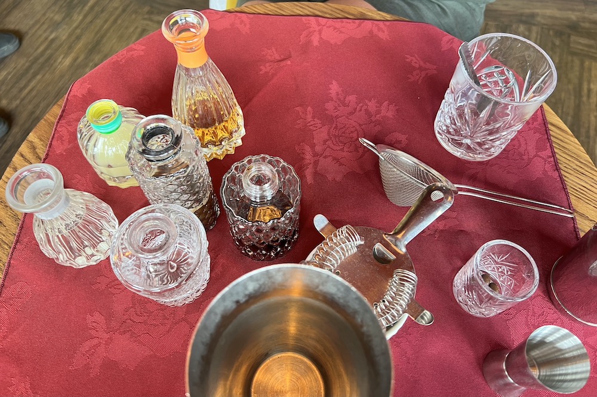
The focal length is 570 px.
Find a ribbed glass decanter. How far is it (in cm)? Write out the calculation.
Pixel: (202, 87)
Opposite edges: (177, 11), (224, 155)
Span in pixels = √((224 − 177)² + (155 − 11)²) = 151 px
Physical span ≈ 11.3 cm
Depth = focal length × physical span ÷ span in pixels = 570 × 11.3 ÷ 151 = 42.7 cm
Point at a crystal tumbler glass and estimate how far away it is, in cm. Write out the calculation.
Pixel: (493, 95)
Opposite edges: (450, 152), (531, 42)
Span in pixels = √((531 − 450)² + (152 − 42)²) = 137 px
Physical span ≈ 10.5 cm
Depth = focal length × physical span ÷ span in pixels = 570 × 10.5 ÷ 137 = 43.7 cm
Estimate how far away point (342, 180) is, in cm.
43.7
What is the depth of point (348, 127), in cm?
45.8
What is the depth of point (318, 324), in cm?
32.5
